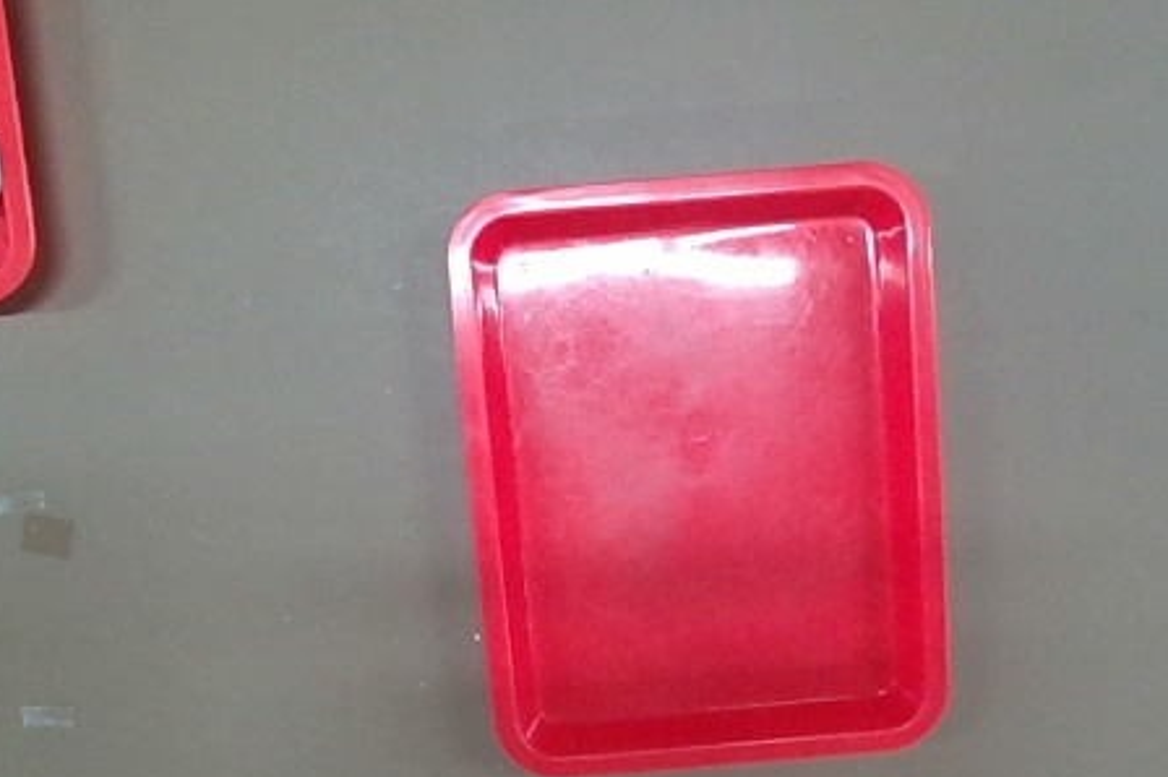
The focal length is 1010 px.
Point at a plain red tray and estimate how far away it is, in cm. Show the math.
Pixel: (697, 355)
Opposite edges: (684, 181), (734, 760)
Size in the image = sqrt((734 - 684)**2 + (760 - 181)**2) = 581 px
Physical size ~ 32.7 cm
Distance = focal length * physical size / size in the image = 1010 * 32.7 / 581 = 56.8 cm
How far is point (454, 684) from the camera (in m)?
0.610
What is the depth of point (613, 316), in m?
0.578
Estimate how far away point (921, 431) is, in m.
0.564
